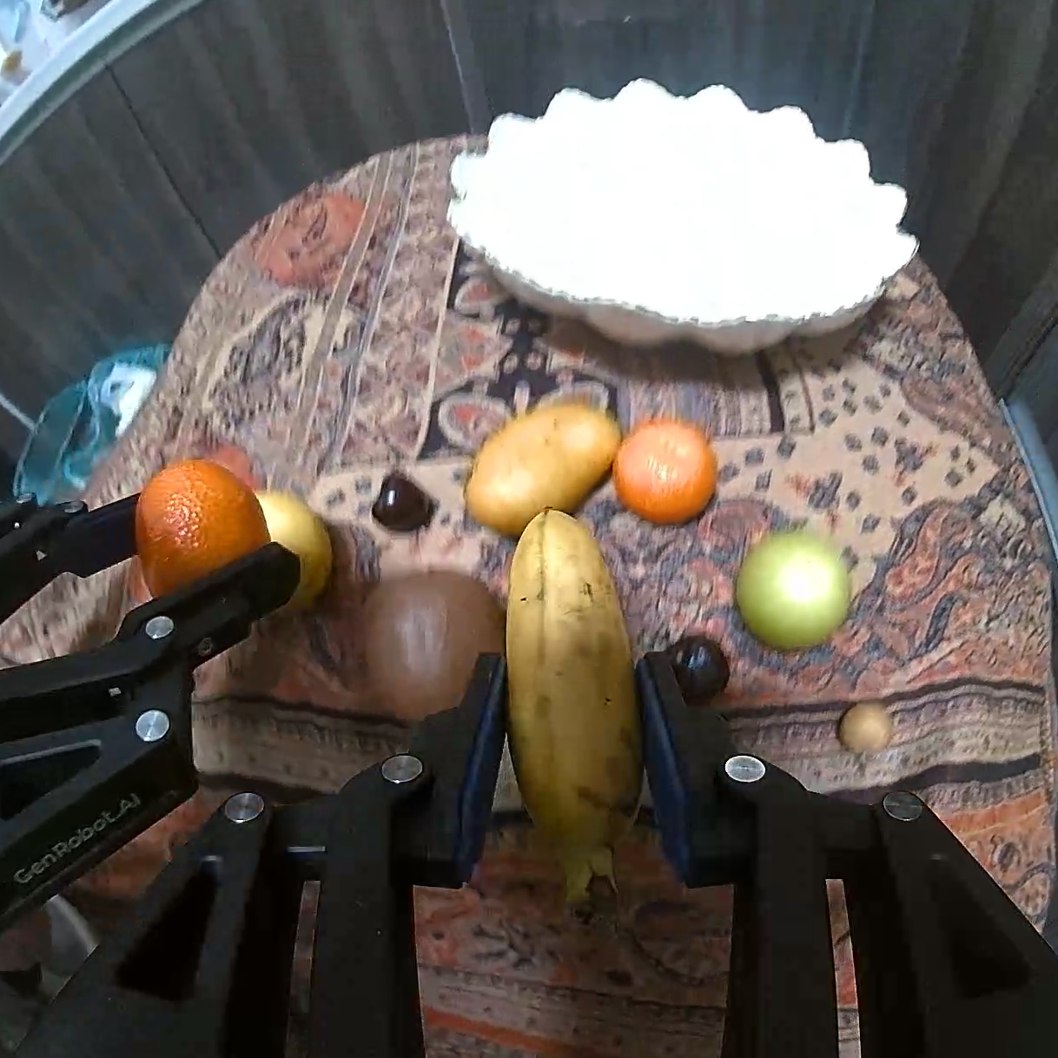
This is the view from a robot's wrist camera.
In a left-right mirrored copy of the photo, which side of the mandarin at pixel x=666, y=464 is the small yellowish fruit at pixel x=294, y=526 on, right or left?
A: left
B: right
Answer: B: right
Pushing a blind up over this picture from the bottom, which disappears first: the banana at pixel x=574, y=718 or the mandarin at pixel x=666, y=464?
A: the mandarin
B: the banana
Answer: B: the banana
To crop this photo so the small yellowish fruit at pixel x=294, y=526 stays in but the banana at pixel x=574, y=718 is cut off, which side should I trim from, right or left?
A: left
B: right
Answer: B: right
